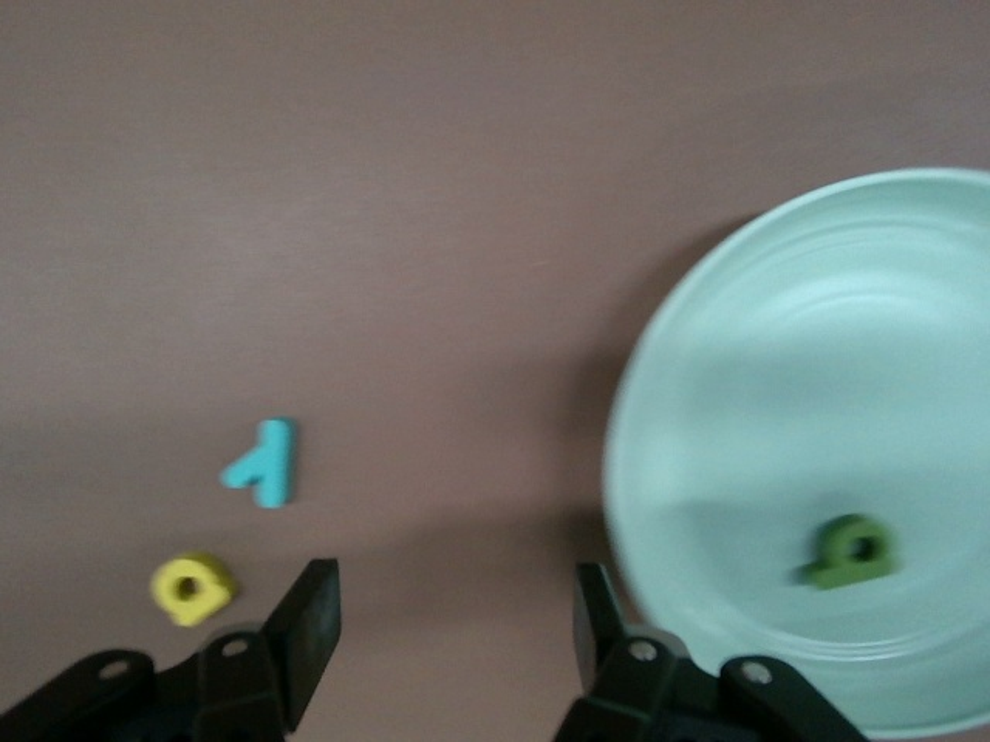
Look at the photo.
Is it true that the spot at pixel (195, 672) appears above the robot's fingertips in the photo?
No.

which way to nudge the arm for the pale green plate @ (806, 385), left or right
Right.

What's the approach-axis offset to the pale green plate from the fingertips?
60 mm.

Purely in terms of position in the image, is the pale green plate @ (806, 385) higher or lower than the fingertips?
Higher.

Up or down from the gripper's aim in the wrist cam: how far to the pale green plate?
Up by 49 mm.

